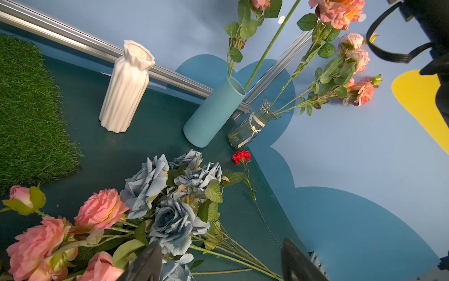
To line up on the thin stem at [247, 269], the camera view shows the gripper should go down.
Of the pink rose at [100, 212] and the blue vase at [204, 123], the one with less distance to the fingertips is the pink rose.
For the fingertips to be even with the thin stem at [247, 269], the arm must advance 0.16 m.
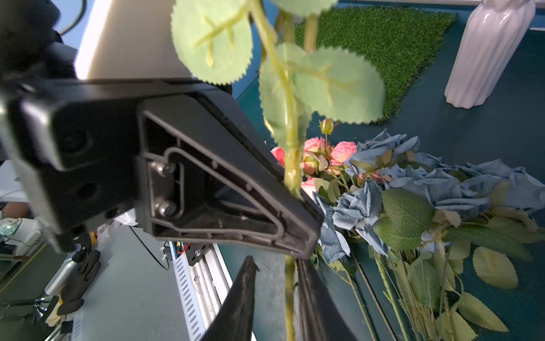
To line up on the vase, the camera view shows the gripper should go up.
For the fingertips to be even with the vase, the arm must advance 0.26 m.
